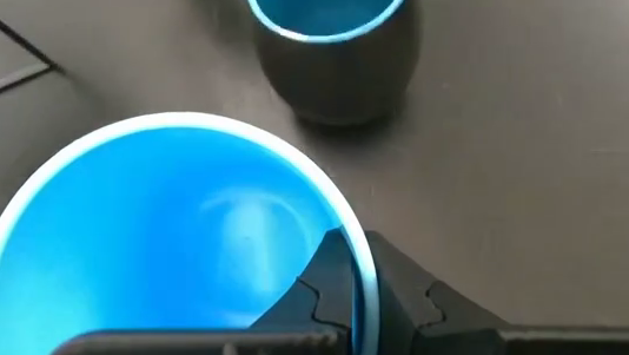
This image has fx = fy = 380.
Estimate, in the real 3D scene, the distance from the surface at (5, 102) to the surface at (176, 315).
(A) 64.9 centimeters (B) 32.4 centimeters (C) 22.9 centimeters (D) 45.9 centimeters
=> (B)
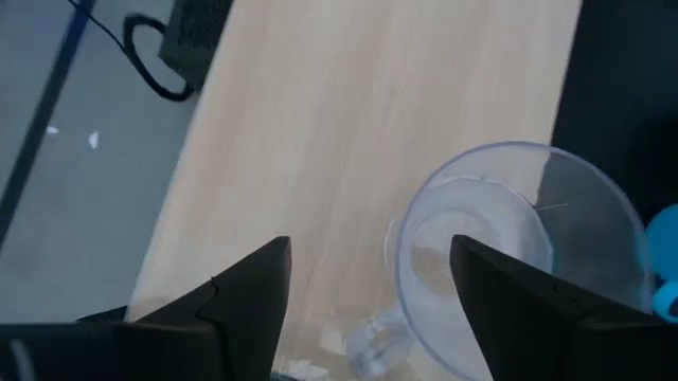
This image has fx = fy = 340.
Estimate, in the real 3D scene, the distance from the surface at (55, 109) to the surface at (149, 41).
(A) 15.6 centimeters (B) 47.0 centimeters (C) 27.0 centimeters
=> (B)
